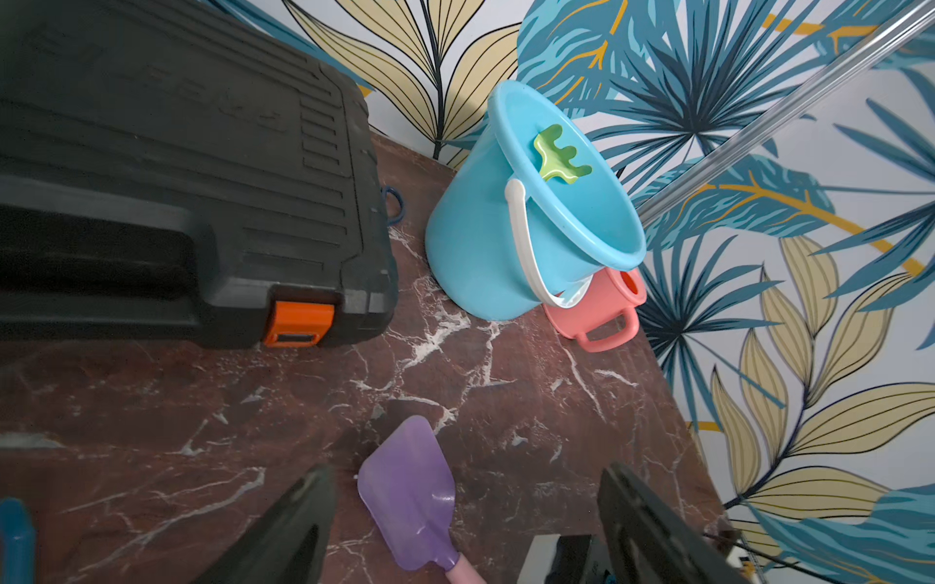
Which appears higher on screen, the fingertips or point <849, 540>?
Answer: In the shot, the fingertips appear higher than point <849, 540>.
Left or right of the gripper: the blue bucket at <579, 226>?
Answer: Confirmed: right.
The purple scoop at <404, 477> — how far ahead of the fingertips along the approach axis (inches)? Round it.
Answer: About 4 inches, forward only.
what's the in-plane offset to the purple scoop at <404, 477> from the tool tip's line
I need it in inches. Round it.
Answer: 2 inches left and 6 inches down to line up with the purple scoop at <404, 477>.
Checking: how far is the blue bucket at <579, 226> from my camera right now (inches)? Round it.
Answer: 10 inches.
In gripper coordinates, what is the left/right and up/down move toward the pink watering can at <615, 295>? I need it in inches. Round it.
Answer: The alignment correction needed for the pink watering can at <615, 295> in the tool frame is 8 inches right and 5 inches down.
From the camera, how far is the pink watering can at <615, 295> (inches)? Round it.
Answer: Roughly 17 inches.
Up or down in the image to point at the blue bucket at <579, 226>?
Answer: Up from the camera's view.
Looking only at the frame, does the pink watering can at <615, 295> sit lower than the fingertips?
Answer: No.
